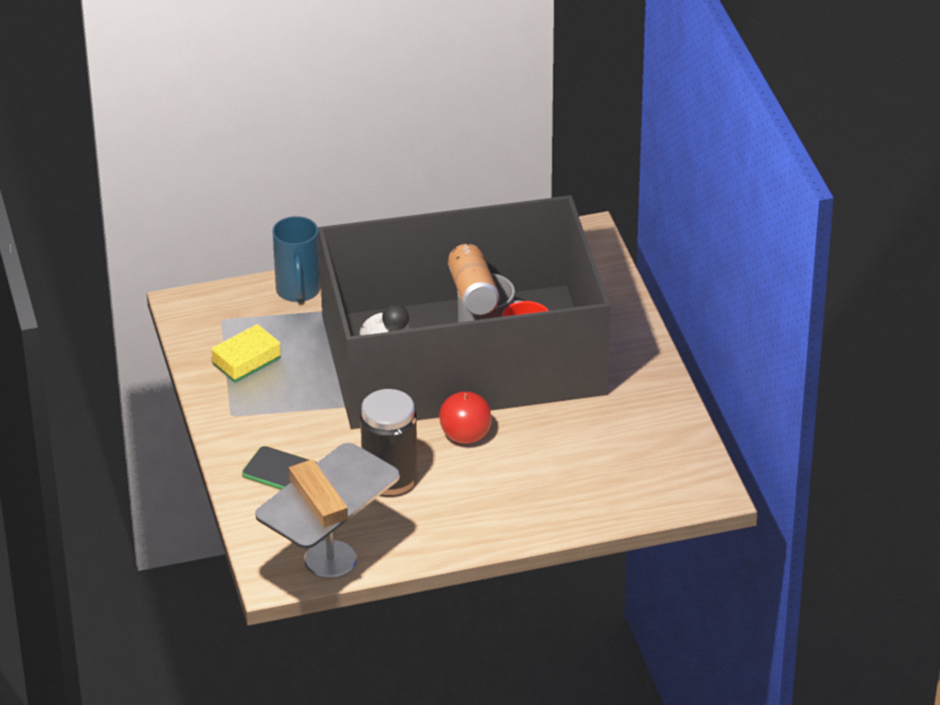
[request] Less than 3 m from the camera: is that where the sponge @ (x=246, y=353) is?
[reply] no
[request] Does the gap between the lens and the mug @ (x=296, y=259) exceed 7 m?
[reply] no
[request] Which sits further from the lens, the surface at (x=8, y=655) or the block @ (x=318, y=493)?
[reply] the surface at (x=8, y=655)
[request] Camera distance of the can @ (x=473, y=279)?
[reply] 4.8 m
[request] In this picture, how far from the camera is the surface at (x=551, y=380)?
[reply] 4.8 m
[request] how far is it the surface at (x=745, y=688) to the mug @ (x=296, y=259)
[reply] 1.0 m
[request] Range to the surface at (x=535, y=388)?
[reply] 4.9 m
